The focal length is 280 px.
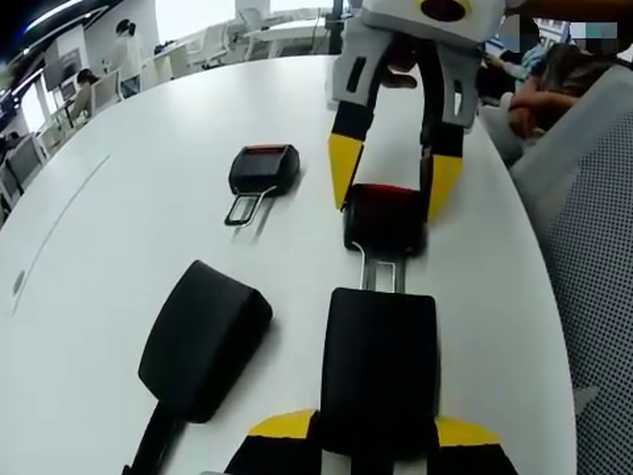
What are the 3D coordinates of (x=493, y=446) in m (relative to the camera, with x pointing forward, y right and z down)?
(0.057, 0.054, 0.065)

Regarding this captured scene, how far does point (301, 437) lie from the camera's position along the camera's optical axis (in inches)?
3.08

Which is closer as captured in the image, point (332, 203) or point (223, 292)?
point (223, 292)

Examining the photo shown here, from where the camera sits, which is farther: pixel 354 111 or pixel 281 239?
pixel 281 239

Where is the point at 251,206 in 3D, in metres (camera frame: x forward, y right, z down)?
(0.216, -0.052, -0.025)

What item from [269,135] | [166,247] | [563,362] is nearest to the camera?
[563,362]

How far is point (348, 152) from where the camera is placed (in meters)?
0.172

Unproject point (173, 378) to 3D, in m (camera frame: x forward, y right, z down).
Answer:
(0.113, -0.074, 0.064)

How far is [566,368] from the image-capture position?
0.357ft

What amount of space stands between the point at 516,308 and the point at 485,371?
52 millimetres

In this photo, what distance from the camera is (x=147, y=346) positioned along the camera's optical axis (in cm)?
12.3

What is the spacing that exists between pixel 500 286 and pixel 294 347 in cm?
13.7

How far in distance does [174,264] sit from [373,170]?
178mm

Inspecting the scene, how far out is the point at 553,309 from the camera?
137mm

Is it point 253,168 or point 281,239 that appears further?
point 253,168

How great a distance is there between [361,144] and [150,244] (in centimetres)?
18.0

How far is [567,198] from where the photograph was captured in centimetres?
17.4

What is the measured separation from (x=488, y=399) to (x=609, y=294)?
130 millimetres

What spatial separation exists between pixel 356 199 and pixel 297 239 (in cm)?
4.8

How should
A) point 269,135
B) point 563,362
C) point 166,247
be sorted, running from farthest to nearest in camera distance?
point 269,135
point 166,247
point 563,362

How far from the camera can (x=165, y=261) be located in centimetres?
19.2

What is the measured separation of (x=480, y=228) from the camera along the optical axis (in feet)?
0.613

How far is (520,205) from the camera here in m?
0.204
